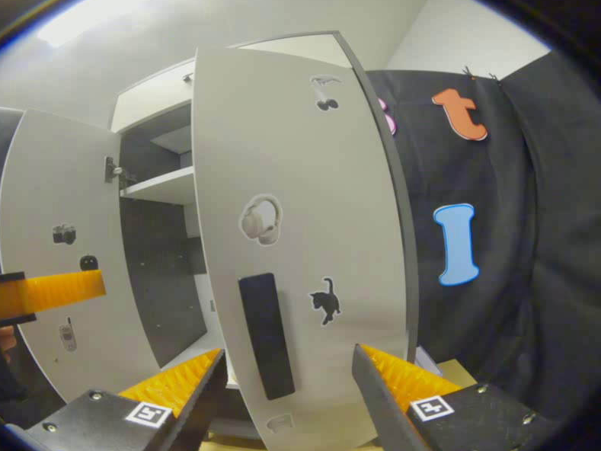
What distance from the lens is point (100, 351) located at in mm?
245

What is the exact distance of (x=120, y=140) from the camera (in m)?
0.386

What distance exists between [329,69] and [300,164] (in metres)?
0.205

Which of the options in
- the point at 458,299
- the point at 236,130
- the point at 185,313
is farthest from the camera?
the point at 458,299

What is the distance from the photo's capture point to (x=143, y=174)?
467 mm

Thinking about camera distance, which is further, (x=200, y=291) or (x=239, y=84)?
(x=200, y=291)

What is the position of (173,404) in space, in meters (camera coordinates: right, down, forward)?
(-0.052, 0.082, 0.064)

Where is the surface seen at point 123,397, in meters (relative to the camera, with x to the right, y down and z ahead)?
(-0.071, 0.076, 0.054)

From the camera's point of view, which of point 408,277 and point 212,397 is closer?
point 212,397

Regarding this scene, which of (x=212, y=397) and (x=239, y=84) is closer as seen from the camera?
(x=212, y=397)

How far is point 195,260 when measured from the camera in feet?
2.091

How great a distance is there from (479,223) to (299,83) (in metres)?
0.758

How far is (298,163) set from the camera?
277 mm

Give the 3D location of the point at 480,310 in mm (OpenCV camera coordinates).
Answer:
(682, 330, 678)

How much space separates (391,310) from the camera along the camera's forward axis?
0.301m

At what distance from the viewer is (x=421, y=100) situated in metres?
0.722

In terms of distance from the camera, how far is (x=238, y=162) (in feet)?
0.836

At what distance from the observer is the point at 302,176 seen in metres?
0.278

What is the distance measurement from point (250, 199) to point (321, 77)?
24.0 cm

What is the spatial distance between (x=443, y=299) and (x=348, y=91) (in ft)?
2.590

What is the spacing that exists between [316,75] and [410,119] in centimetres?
60.3

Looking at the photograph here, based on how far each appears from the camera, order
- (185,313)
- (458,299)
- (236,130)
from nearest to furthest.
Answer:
(236,130), (185,313), (458,299)

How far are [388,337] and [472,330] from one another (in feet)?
2.343
